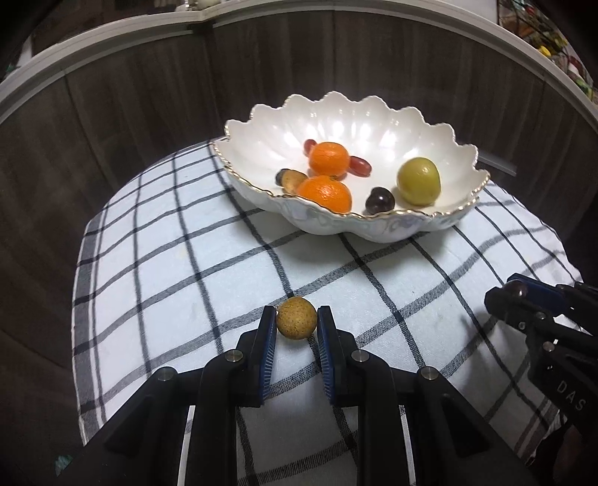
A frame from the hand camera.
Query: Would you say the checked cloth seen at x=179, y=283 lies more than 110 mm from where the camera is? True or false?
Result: True
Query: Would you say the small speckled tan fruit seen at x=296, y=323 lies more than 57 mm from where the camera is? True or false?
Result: True
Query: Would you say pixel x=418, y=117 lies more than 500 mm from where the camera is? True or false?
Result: False
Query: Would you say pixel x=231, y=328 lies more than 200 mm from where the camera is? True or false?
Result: False
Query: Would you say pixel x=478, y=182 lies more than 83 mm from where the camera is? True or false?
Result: True
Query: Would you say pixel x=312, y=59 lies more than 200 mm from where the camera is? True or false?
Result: True
